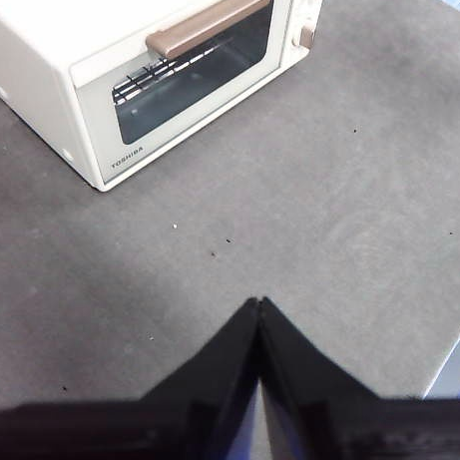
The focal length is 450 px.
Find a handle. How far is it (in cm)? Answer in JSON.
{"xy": [172, 41], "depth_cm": 39.3}
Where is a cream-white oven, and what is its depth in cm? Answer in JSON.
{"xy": [116, 68], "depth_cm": 38.8}
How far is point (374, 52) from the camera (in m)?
0.71
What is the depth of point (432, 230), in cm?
55.2
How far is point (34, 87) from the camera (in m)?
0.42
